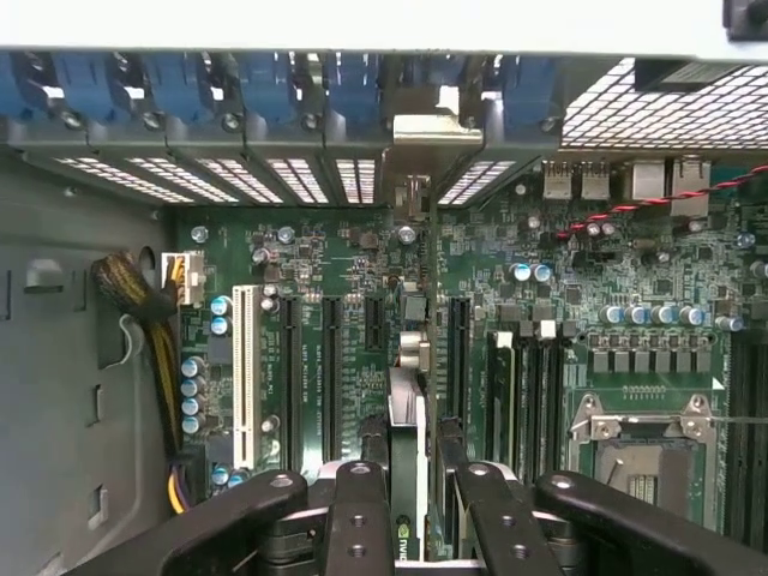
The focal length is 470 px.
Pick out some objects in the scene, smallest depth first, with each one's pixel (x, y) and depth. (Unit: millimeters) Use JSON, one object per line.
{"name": "white PCI slot", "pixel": [246, 309], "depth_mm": 218}
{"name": "black PCIe slot", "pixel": [331, 306], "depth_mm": 222}
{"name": "blue capacitor", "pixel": [222, 305], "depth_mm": 223}
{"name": "black PCIe slot", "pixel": [373, 306], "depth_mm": 223}
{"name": "blue capacitor", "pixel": [221, 325], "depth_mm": 223}
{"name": "blue capacitor", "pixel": [190, 388], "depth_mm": 223}
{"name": "blue capacitor", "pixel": [190, 407], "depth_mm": 224}
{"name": "blue capacitor", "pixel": [190, 425], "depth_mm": 224}
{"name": "blue capacitor", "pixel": [191, 367], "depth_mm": 224}
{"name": "black PCIe slot", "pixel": [459, 318], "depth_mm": 226}
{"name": "blue capacitor", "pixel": [221, 474], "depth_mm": 227}
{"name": "blue capacitor", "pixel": [237, 478], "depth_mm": 227}
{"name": "blue capacitor", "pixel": [543, 273], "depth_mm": 227}
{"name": "blue capacitor", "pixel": [521, 271], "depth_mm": 227}
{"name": "green motherboard", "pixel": [604, 352], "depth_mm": 230}
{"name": "black PCIe slot", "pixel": [291, 430], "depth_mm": 231}
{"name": "black PCIe slot", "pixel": [747, 455], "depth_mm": 237}

